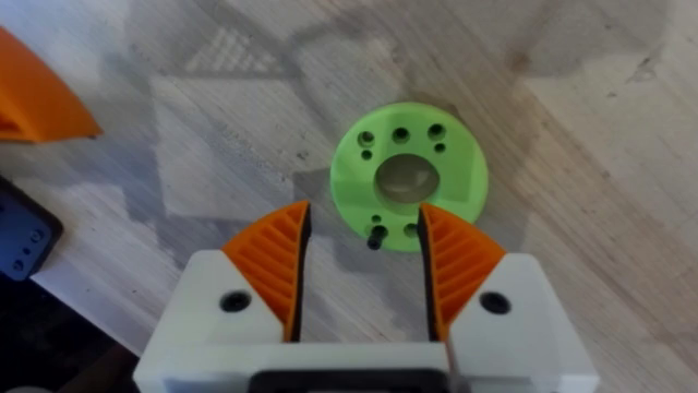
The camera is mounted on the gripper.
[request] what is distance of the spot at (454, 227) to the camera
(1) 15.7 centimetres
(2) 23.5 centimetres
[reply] (1)
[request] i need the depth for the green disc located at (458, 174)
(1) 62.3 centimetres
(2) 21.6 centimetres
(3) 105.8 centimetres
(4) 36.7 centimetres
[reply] (2)
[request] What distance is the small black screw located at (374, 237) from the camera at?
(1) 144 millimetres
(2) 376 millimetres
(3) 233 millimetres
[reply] (3)
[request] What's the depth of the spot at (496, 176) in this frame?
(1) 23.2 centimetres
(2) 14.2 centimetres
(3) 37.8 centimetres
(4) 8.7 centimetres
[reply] (1)
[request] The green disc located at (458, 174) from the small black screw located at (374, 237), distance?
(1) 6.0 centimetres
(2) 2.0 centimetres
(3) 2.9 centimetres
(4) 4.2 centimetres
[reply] (1)
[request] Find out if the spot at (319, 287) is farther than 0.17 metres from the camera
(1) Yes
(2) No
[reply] (1)
